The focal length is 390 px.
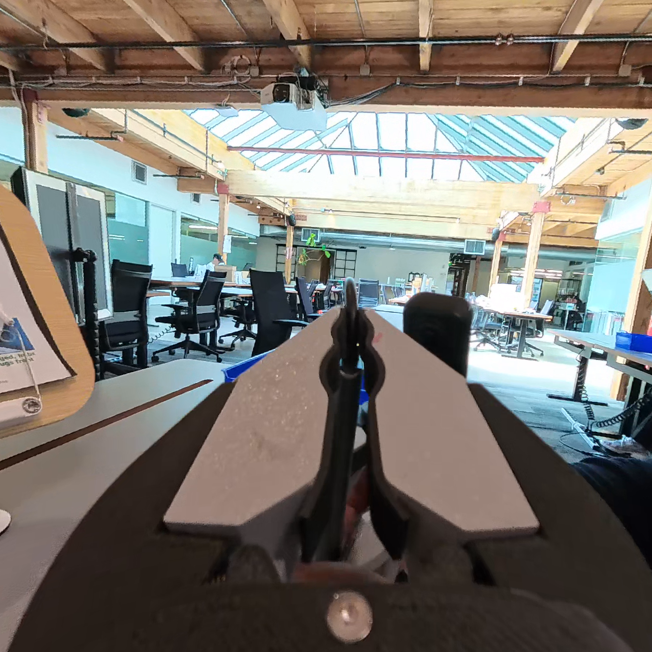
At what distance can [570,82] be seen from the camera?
3.755m

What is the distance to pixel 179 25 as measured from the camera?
420.0 centimetres

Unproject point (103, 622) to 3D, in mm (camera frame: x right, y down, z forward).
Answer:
(-30, 41, 53)

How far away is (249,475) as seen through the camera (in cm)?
7.2

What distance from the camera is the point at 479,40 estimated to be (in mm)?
3137

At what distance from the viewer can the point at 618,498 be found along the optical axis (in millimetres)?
310

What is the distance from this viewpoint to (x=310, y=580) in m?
0.146

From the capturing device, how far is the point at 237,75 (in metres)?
4.593

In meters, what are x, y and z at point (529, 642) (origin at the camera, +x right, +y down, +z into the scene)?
(0.025, 0.039, 0.044)

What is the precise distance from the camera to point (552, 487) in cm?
6.6

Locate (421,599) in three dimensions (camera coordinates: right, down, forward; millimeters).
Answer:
(13, 37, 48)

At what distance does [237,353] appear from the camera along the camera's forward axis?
4.850 m
